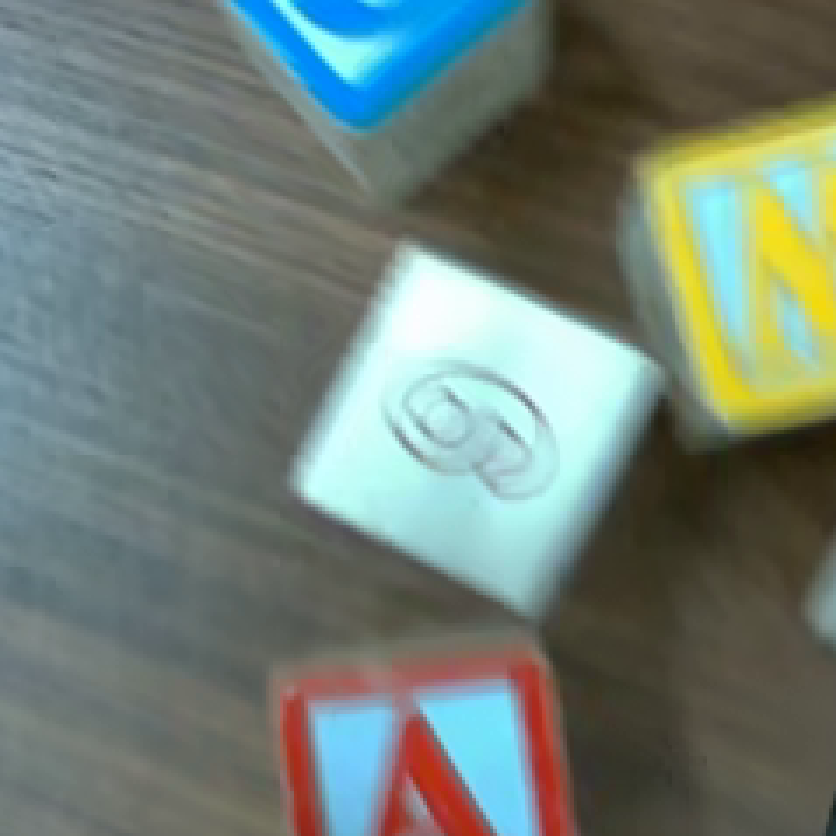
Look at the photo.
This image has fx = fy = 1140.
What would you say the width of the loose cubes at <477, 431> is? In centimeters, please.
Around 3.2 cm, I'd say.
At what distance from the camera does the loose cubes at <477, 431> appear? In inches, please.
It's 4.8 in away.
